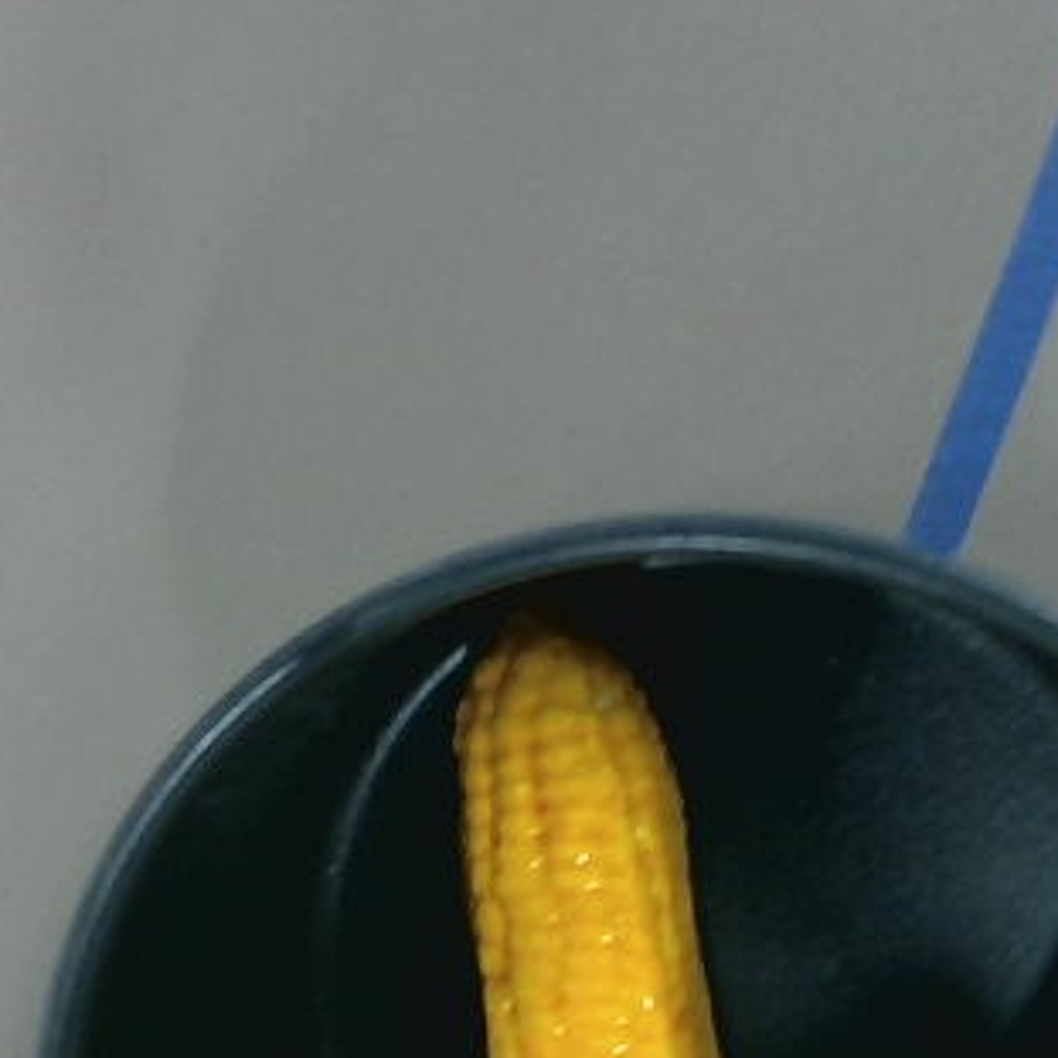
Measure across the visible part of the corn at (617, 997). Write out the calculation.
True span ~ 3.4 cm
Opposite edges: (488, 1014), (704, 987)
Span in pixels = sqrt((704 - 488)**2 + (1014 - 987)**2) = 218 px
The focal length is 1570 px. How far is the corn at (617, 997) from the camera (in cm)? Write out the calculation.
Distance = focal length * true span / span in pixels = 1570 * 3.4 / 218 = 24.5 cm
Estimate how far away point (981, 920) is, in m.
0.269
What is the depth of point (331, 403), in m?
0.281
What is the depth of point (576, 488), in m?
0.276
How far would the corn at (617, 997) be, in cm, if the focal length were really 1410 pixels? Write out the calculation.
Distance = focal length * true span / span in pixels = 1410 * 3.4 / 218 = 22.0 cm
